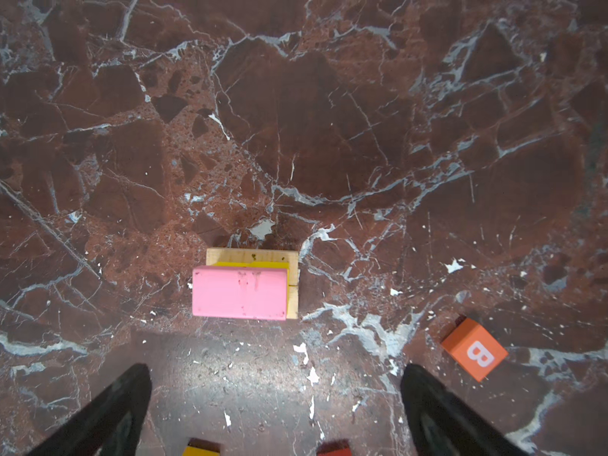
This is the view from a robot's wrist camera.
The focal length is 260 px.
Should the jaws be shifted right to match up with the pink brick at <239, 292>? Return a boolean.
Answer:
false
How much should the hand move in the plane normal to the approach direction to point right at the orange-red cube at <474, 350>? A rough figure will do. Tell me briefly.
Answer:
The gripper should go 15 cm right and 7 cm down.
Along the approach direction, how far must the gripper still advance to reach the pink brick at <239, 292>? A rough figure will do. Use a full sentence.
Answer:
Along the tool axis, the pink brick at <239, 292> sits beyond the tool tip by 7 cm.
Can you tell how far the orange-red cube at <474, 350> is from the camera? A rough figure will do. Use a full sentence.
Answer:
The z-distance from the camera to the orange-red cube at <474, 350> is 19 cm.
